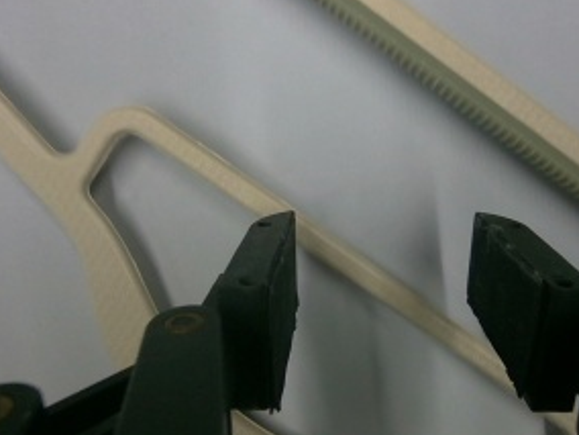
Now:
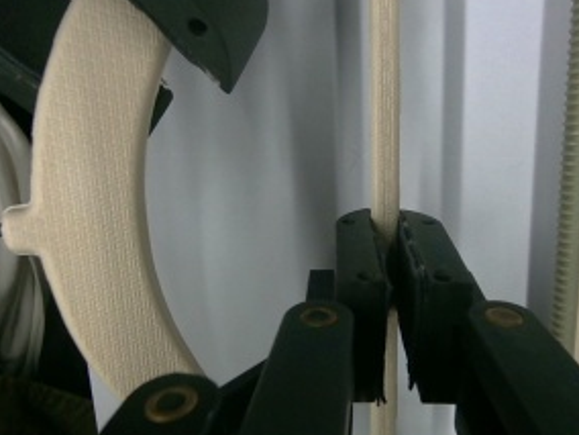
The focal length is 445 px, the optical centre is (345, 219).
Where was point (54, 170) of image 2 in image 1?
out of view
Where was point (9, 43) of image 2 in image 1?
moved
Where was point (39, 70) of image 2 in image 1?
moved
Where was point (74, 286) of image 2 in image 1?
out of view
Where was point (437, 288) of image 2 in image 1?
on the gripper
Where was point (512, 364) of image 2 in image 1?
on the gripper
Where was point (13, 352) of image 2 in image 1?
out of view
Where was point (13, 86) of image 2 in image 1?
moved
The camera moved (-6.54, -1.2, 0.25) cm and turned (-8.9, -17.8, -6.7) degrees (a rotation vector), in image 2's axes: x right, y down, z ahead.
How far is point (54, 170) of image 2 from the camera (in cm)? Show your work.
Match in image 1: out of view, so can't triangulate
Depth: about 7.3 cm
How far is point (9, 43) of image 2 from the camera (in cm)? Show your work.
Match in image 1: it moved, so can't triangulate
Depth: about 8.3 cm
